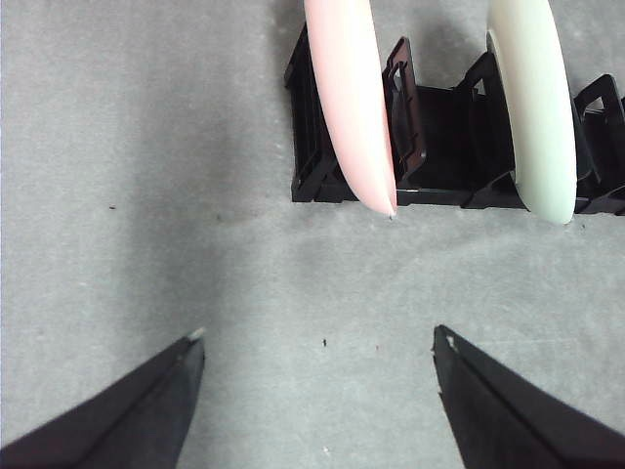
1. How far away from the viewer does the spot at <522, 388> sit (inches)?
Around 3.4 in.
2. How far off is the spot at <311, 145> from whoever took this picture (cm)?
Around 32.4 cm.
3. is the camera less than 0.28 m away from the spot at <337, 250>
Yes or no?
No.
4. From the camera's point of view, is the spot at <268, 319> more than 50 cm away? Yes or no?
No.
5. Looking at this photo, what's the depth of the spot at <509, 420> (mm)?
Around 81 mm.
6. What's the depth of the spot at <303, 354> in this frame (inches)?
Around 12.7 in.
